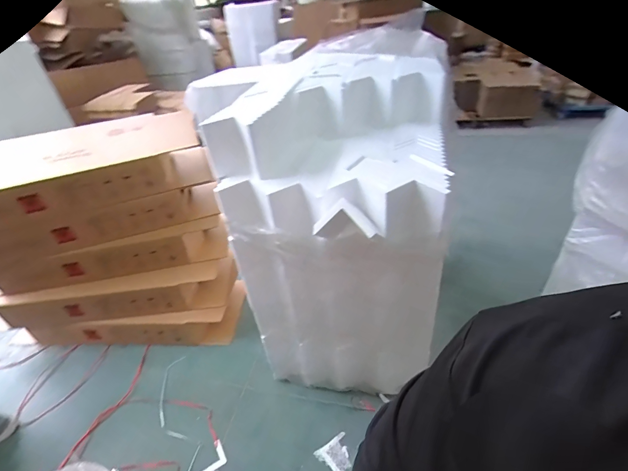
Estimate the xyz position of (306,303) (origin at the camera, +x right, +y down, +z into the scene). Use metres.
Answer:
(-0.025, 0.240, 1.192)

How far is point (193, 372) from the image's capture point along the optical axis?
5.766 feet

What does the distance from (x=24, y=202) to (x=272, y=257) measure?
1.115m

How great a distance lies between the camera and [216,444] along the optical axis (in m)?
1.394

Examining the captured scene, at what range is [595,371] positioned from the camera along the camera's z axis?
0.165 meters

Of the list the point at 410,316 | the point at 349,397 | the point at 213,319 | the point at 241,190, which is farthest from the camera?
the point at 213,319

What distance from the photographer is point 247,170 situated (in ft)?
3.337

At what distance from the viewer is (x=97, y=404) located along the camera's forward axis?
69.23 inches

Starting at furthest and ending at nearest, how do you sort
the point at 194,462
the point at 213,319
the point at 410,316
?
the point at 213,319 → the point at 194,462 → the point at 410,316

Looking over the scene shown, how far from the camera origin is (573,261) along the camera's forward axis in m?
0.911

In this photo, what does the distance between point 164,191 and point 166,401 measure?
0.989 m

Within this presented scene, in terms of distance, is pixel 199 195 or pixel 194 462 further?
pixel 199 195

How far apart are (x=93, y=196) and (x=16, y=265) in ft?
1.730

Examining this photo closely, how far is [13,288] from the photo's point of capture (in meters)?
1.650

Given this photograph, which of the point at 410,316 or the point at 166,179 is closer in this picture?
the point at 410,316

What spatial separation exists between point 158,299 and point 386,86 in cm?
144.3

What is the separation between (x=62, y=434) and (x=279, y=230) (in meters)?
1.604

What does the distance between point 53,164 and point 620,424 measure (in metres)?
1.884

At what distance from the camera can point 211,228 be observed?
1.867 m

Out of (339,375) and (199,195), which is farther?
(199,195)

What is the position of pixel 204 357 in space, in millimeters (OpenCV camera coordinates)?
(-599, 668, 1844)

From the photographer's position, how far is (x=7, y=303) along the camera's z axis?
1.680 m

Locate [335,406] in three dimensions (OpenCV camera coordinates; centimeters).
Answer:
(9.4, 76.8, 151.5)
